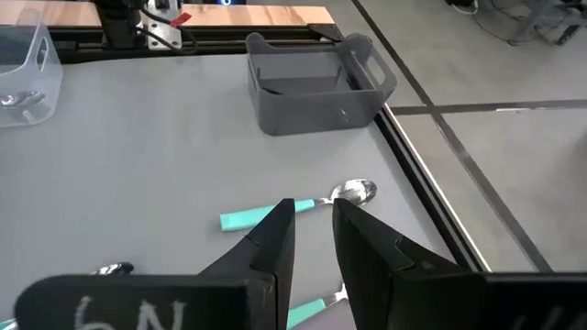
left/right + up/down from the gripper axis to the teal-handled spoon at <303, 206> right: 0.002 metres and down: 0.115 metres
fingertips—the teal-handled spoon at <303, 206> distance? 0.243 metres
